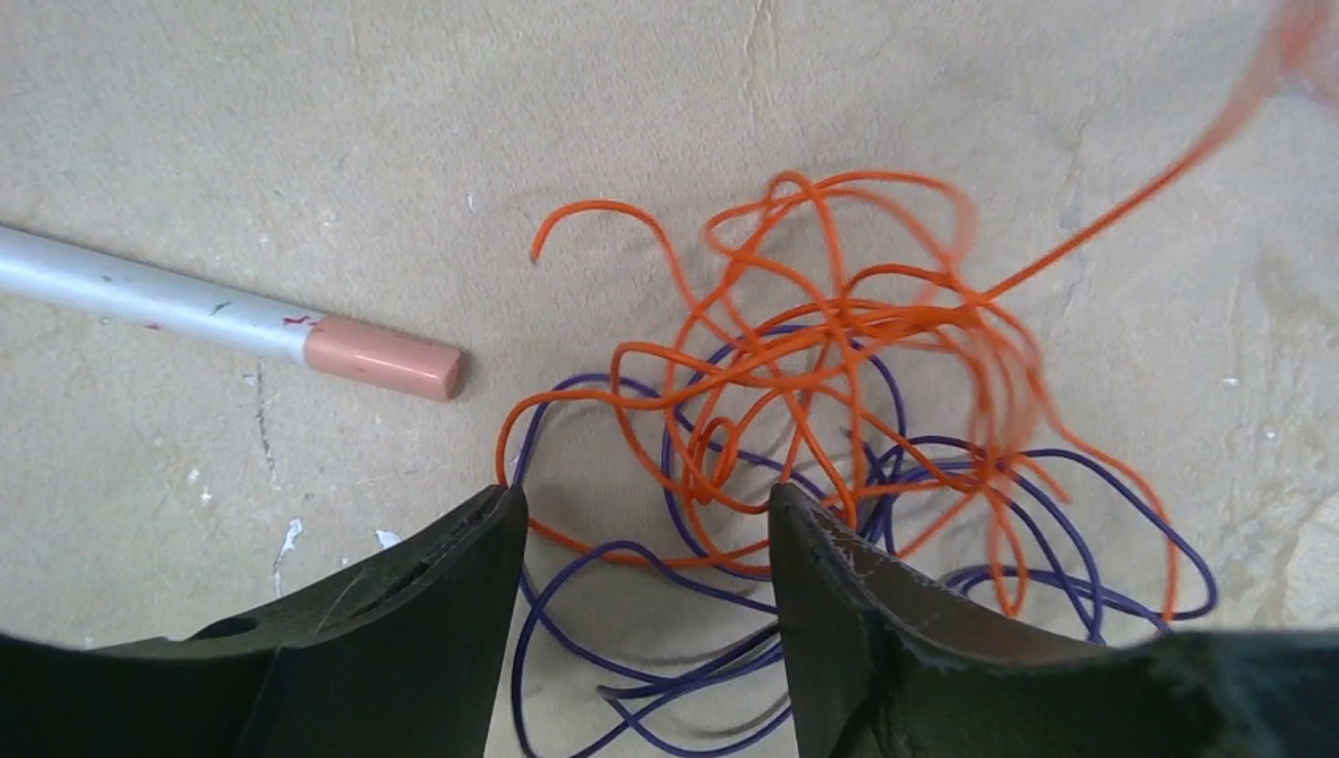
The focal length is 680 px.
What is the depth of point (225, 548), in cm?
15.3
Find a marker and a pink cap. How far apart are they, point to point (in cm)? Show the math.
Marker: at (52, 272), depth ≈ 13.8 cm
Pink cap: at (356, 351), depth ≈ 14.6 cm
Difference in the image plane ≈ 6.1 cm
Depth difference = 14.6 - 13.8 = 0.8 cm
Straight-line distance = sqrt(difference in the image plane^2 + depth difference^2) = sqrt(6.1^2 + 0.8^2) = 6.2 cm
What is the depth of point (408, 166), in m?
0.15
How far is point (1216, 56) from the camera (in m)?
0.18
